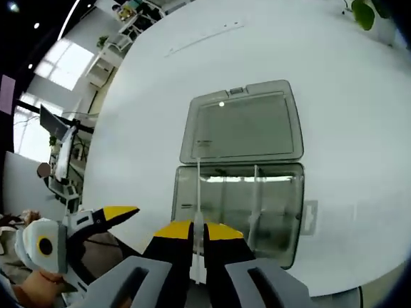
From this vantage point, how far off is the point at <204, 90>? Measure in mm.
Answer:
About 285mm from the camera.
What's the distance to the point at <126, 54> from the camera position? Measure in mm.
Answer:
Maybe 2711mm.
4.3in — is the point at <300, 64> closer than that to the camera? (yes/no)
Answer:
No
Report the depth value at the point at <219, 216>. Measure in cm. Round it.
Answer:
The depth is 21cm.
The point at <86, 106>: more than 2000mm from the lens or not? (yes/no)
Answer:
Yes
